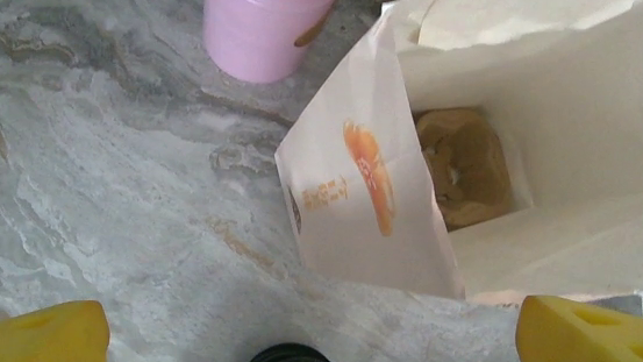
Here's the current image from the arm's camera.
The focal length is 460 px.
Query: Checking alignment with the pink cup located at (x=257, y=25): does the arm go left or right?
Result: left
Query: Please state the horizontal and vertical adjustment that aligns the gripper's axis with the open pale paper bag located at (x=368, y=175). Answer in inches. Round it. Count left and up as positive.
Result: [-1, -1]
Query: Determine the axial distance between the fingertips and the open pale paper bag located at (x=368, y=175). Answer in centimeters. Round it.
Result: 12
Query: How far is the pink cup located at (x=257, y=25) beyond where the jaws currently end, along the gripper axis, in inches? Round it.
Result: 11
